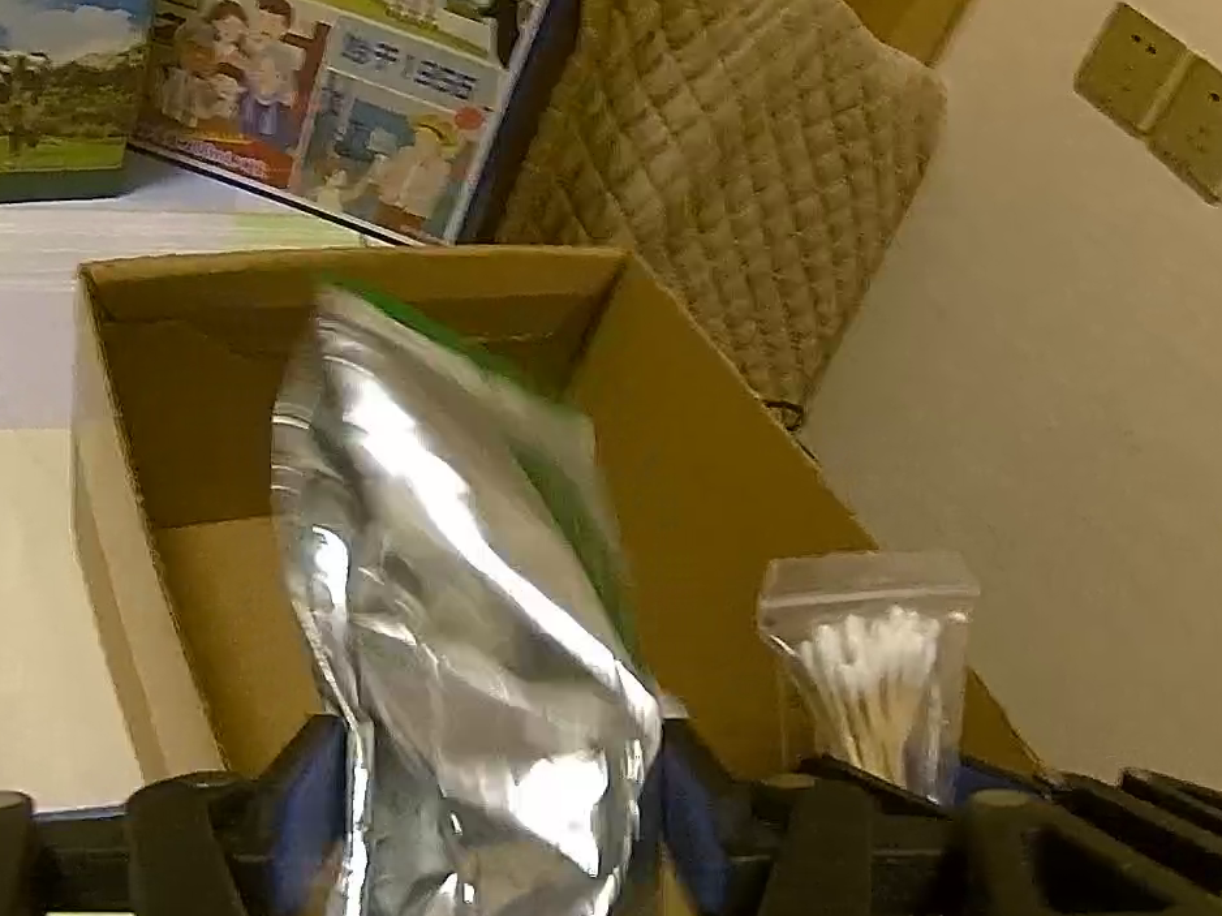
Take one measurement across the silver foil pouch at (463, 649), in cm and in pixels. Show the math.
True span ≈ 4.5 cm
Endpoints: (311, 656), (629, 643)
Span in the image = √((629 - 311)² + (656 - 643)²) = 318 px
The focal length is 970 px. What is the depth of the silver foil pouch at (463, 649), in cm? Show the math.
Depth = focal length × true span / span in the image = 970 × 4.5 / 318 = 13.7 cm
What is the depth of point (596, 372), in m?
0.397
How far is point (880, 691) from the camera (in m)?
0.213
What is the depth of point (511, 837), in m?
0.124
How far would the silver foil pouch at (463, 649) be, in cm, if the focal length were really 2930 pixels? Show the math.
Depth = focal length × true span / span in the image = 2930 × 4.5 / 318 = 41.5 cm
